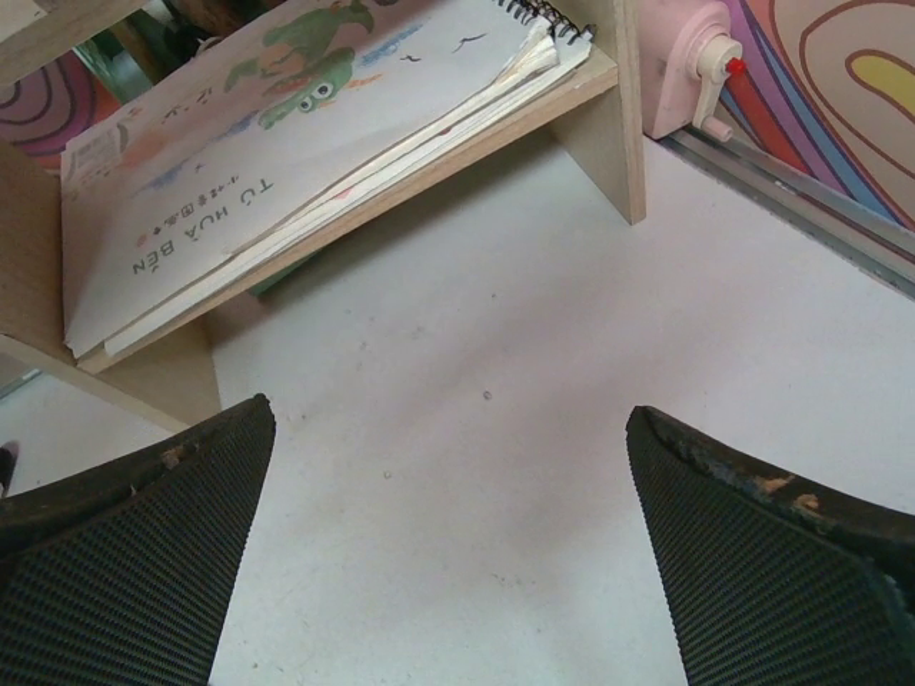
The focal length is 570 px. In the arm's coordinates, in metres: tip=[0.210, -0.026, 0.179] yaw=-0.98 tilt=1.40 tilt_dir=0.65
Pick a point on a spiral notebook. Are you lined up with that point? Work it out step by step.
Spiral notebook: at (322, 103)
Spot straight below the gripper: (555, 541)
Error right in the picture ≈ -0.085 m
Error up in the picture ≈ 0.199 m
Picture right, in the arm's axes = (cos(yaw), sin(yaw)) = (cos(-0.98), sin(-0.98)) = (0.557, -0.830)
Picture up, in the arm's axes = (-sin(yaw), cos(yaw)) = (0.830, 0.557)
Move = error right × picture right + error up × picture up = -0.085 × (0.557, -0.830) + 0.199 × (0.830, 0.557) = (0.118, 0.181) m
Goal = tip + move = (0.210, -0.026) + (0.118, 0.181) = (0.328, 0.155) m
Length of the move = √(0.118² + 0.181²) = 0.216 m
Lined up (within 0.02 m)? 0.216 ≥ 0.02, so no
